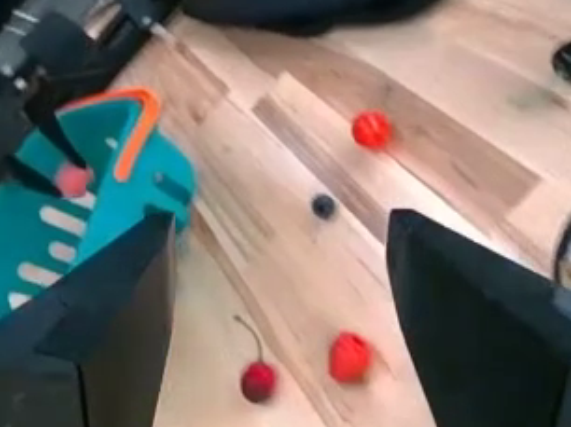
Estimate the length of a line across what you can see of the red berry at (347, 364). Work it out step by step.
Physical size ≈ 2.8 cm
Edges: (343, 383), (355, 334)
Size in the image = √((355 − 343)² + (383 − 334)²) = 50 px
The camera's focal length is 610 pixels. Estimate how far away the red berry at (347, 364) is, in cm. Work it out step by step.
Depth = focal length × physical size / size in the image = 610 × 2.8 / 50 = 34.2 cm
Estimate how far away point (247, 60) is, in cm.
55.0
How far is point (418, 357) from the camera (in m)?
0.09
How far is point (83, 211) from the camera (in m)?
0.56
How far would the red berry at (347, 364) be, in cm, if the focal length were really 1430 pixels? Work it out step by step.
Depth = focal length × physical size / size in the image = 1430 × 2.8 / 50 = 80.1 cm
